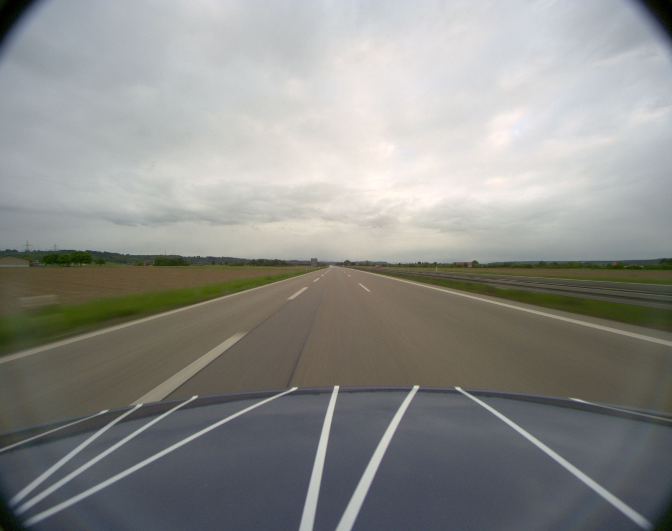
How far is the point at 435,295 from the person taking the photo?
11655mm

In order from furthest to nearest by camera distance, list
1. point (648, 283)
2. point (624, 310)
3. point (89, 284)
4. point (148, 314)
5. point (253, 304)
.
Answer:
point (89, 284)
point (648, 283)
point (253, 304)
point (148, 314)
point (624, 310)

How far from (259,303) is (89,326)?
5.40 m

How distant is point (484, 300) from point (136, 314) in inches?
514

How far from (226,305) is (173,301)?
2481mm

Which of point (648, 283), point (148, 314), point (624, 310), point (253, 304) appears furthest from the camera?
point (648, 283)

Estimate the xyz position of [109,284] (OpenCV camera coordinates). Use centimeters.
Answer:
(-3164, 225, 3277)

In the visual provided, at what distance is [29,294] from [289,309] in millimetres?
30248

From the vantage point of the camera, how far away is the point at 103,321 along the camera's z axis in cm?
700

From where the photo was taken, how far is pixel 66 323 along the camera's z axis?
621cm

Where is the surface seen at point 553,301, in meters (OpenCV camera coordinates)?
(7.73, 1.18, 8.44)

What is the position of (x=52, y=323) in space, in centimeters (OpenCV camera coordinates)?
(-717, 138, 595)

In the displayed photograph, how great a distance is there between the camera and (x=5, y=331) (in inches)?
215

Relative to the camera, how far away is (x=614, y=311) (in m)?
6.98

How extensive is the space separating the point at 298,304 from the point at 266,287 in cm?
900

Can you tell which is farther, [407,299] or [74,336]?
[407,299]

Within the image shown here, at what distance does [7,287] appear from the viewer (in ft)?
94.4

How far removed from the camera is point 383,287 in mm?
15848

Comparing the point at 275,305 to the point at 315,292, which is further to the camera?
the point at 315,292

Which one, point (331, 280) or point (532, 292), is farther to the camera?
point (331, 280)

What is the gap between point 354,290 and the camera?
1462 cm

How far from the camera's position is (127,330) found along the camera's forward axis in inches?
261

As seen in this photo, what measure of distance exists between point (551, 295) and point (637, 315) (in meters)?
1.80
